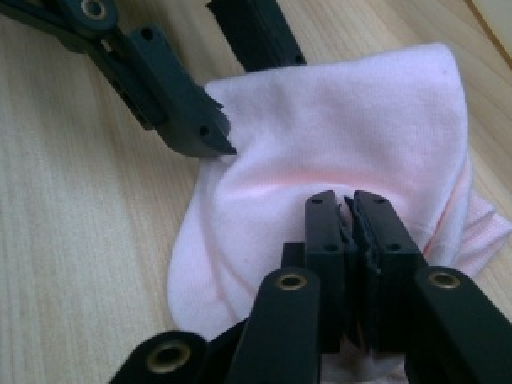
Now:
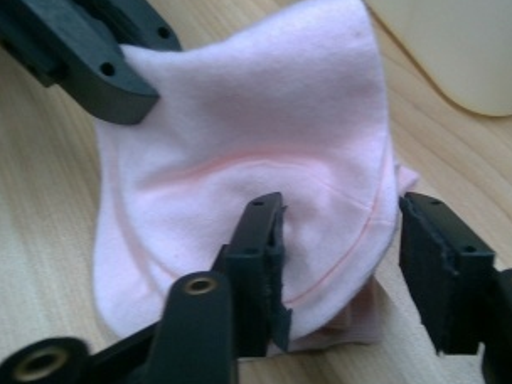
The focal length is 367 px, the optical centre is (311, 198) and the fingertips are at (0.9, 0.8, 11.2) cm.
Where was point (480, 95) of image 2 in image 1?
out of view
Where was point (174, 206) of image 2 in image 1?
[253, 210]
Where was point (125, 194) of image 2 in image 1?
[211, 194]
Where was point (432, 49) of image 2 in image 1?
out of view
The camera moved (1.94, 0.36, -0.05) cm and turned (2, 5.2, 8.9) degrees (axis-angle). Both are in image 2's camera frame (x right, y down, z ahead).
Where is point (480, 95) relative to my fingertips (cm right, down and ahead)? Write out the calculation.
In image 1: out of view, so can't triangulate
Depth ≈ 15.0 cm
Right of the camera = (x - centre x) × depth / focal length = (480 - 311) × 15.0 / 367 = 6.9 cm
Down from the camera = (y - centre y) × depth / focal length = (95 - 198) × 15.0 / 367 = -4.2 cm
From the fingertips = (right, down, depth) - fingertips = (6.9, -4.2, 15.0) - (0.9, 0.8, 11.2) = (6.0, -5.0, 3.8) cm
Between the fingers? no
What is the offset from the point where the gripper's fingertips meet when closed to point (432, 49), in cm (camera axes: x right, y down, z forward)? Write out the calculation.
In image 1: out of view, so can't triangulate
Depth ≈ 15.8 cm
Right of the camera = (x - centre x) × depth / focal length = (432 - 311) × 15.8 / 367 = 5.2 cm
Down from the camera = (y - centre y) × depth / focal length = (49 - 198) × 15.8 / 367 = -6.4 cm
From the fingertips = (right, down, depth) - fingertips = (5.2, -6.4, 15.8) - (0.9, 0.8, 11.2) = (4.3, -7.2, 4.6) cm
Between the fingers? no
